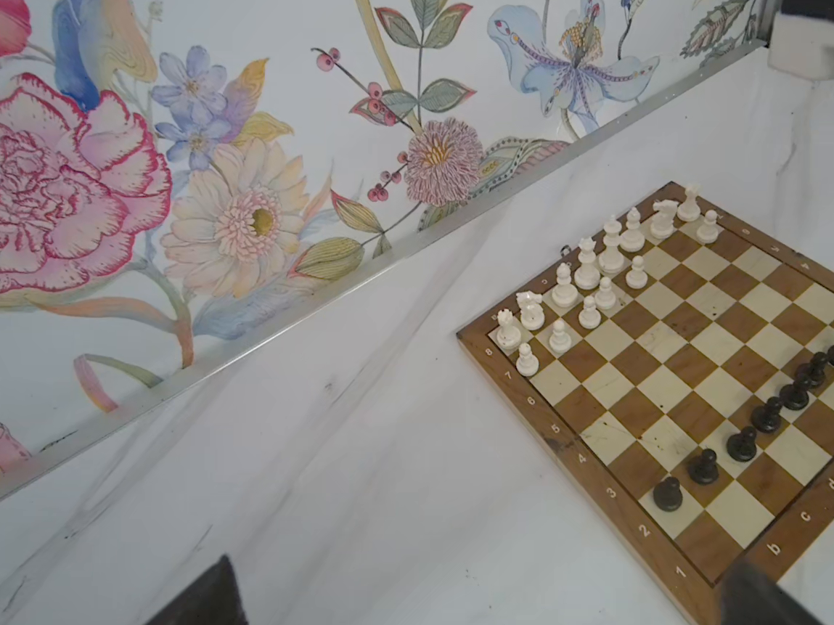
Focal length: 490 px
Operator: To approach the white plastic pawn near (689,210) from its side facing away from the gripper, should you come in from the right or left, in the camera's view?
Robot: Right.
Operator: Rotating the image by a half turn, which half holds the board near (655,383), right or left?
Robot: Left.
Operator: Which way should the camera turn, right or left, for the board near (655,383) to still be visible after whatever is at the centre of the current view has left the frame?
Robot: Right.
